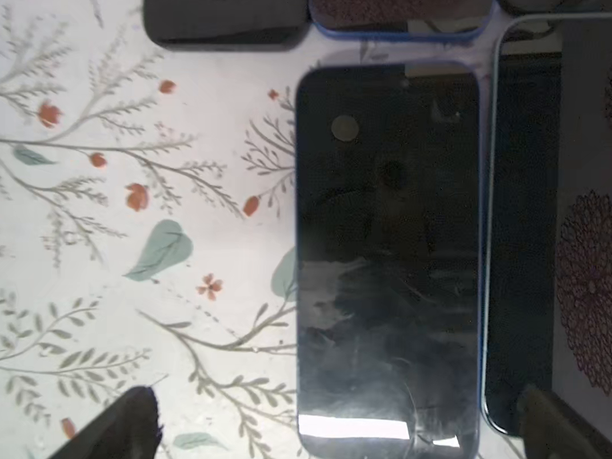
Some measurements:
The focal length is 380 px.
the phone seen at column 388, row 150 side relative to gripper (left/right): Right
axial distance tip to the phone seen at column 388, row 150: 0.08 meters
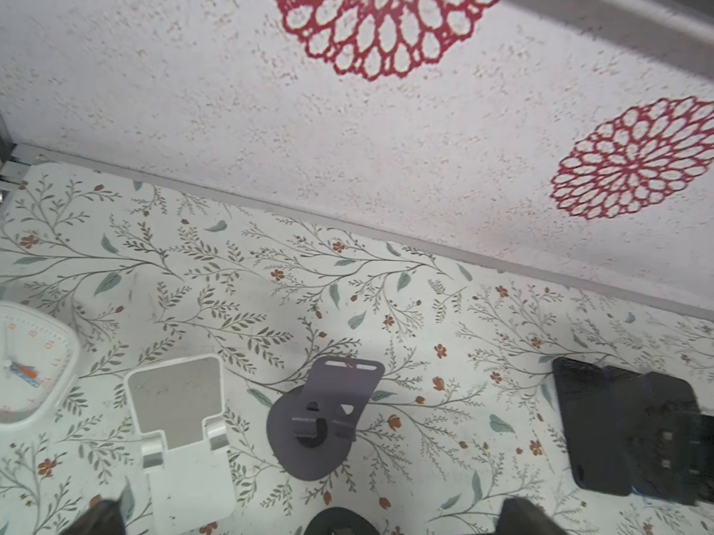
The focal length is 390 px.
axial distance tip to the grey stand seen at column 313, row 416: 0.19 meters
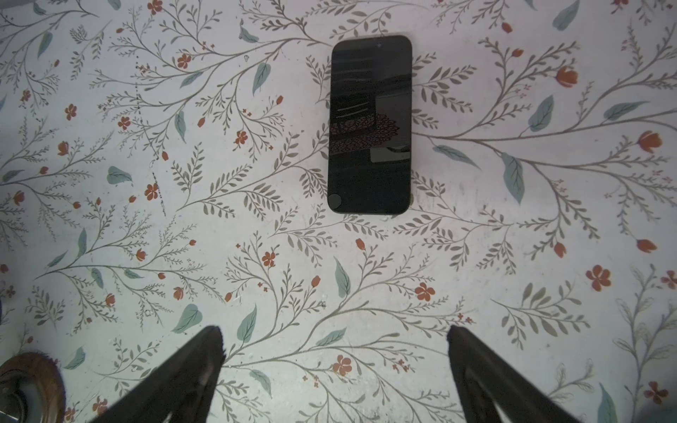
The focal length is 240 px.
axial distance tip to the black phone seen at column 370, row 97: 0.17 meters
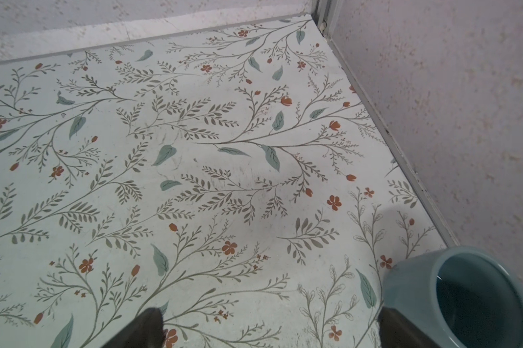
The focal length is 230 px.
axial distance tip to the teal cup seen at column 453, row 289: 0.10 meters
